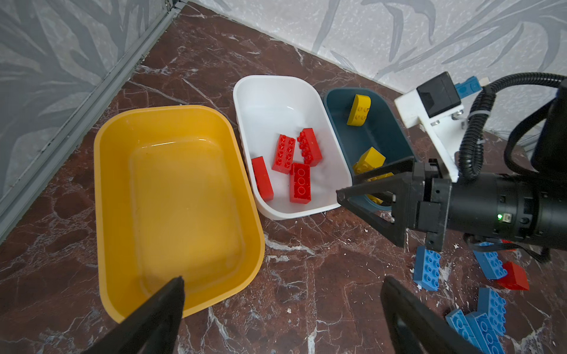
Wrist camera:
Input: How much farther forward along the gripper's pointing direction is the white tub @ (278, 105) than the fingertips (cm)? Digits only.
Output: 37
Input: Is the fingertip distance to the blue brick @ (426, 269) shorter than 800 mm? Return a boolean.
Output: True
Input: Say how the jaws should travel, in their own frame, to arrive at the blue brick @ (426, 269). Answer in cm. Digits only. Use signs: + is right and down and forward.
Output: 26, 20, 18
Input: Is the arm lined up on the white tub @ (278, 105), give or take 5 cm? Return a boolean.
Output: True
